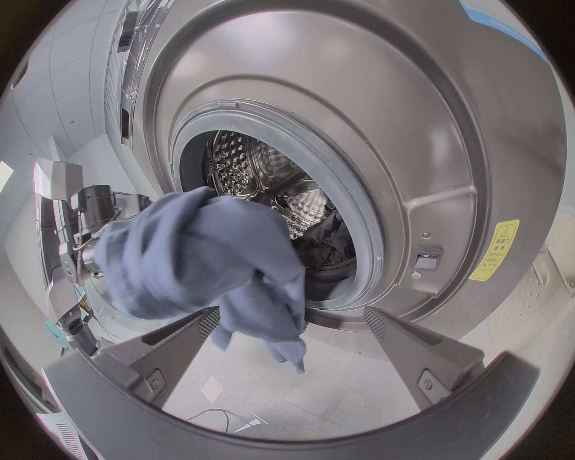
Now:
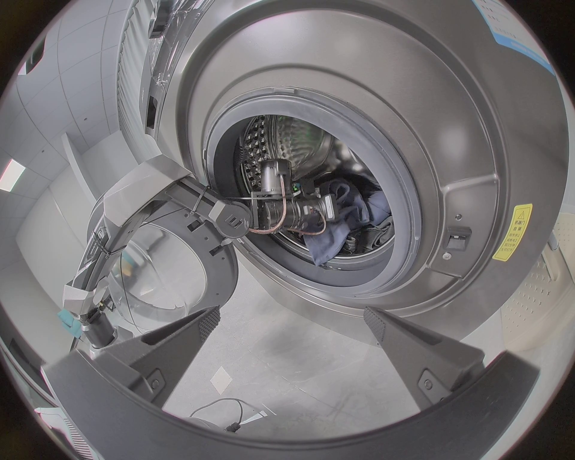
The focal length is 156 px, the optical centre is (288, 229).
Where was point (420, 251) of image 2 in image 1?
[386, 270]
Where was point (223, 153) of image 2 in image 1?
[189, 166]
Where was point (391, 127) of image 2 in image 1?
[340, 137]
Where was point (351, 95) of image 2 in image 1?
[292, 104]
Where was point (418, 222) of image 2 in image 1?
[379, 242]
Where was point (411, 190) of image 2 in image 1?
[368, 207]
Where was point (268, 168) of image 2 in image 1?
moved
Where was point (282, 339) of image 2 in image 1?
[265, 349]
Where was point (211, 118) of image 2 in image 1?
[173, 132]
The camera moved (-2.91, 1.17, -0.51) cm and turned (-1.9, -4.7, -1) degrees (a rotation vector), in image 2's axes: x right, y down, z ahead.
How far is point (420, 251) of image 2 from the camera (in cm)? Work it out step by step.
Match in image 1: (386, 270)
Lens distortion: too large to triangulate
Depth: about 11.0 cm
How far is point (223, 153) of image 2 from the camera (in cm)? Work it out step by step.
Match in image 1: (189, 166)
Lens distortion: too large to triangulate
Depth: about 20.5 cm
